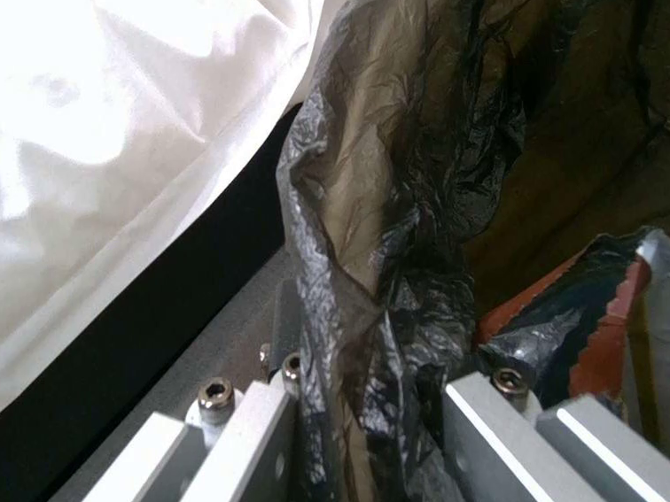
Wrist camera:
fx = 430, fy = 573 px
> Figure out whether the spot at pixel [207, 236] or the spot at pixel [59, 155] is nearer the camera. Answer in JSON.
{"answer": "spot at pixel [59, 155]"}
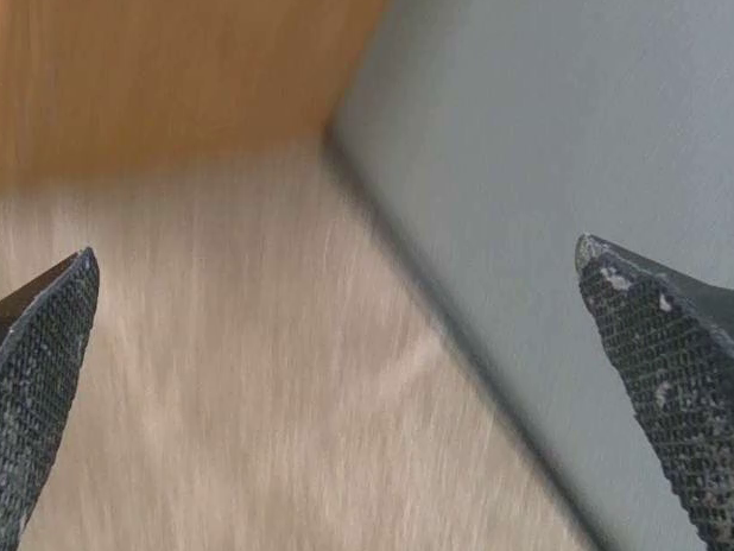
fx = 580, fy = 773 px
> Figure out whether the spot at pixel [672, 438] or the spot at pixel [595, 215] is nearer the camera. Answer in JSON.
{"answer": "spot at pixel [672, 438]"}
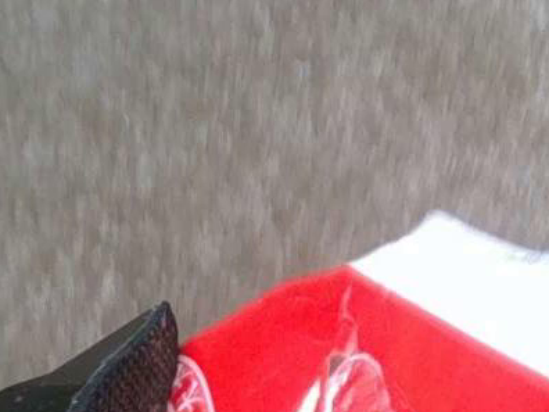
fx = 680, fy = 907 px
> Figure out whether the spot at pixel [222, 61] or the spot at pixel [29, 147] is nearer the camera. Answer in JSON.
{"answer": "spot at pixel [29, 147]"}
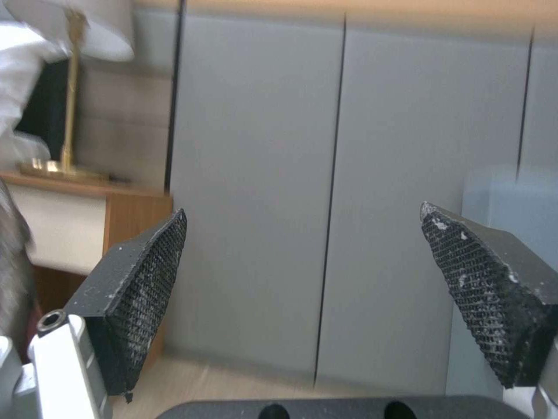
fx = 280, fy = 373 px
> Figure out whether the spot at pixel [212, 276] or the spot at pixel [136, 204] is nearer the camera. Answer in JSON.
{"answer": "spot at pixel [136, 204]"}
